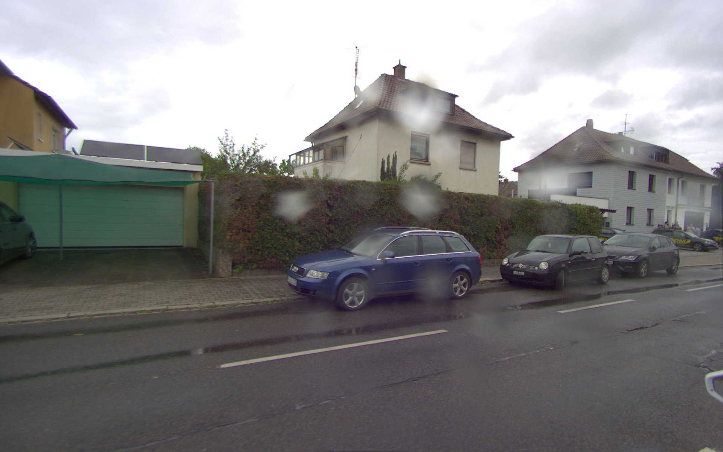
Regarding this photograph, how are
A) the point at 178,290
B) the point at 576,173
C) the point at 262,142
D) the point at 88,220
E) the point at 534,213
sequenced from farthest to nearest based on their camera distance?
the point at 576,173 → the point at 262,142 → the point at 534,213 → the point at 88,220 → the point at 178,290

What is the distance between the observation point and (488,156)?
22251mm

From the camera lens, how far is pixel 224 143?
55.8ft

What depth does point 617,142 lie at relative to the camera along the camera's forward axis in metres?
32.4

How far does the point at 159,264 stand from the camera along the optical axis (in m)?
9.95

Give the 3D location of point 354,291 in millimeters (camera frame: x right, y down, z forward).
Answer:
(-181, 1105, 6800)

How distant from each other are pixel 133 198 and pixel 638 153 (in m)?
40.6

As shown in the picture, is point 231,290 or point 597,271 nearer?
point 231,290

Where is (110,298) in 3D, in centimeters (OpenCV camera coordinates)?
(-464, 123, 678)

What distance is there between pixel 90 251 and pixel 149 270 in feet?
12.4

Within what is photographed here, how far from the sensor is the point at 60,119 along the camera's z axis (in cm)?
2014

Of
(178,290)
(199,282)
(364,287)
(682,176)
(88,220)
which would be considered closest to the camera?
(364,287)

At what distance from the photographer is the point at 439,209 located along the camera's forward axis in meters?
12.5

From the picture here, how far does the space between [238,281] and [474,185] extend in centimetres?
1648

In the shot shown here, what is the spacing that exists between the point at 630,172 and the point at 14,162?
38.1 meters

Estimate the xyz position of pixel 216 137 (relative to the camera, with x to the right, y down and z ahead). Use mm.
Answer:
(-6725, -3978, 16834)

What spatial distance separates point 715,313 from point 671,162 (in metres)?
38.7

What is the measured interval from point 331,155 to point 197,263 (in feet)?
45.4

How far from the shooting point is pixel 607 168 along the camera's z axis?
96.7 feet

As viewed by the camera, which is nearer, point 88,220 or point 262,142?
point 88,220

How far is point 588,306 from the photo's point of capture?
7.33 metres

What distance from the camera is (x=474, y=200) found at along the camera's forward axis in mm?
13212

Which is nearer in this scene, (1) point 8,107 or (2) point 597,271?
(2) point 597,271
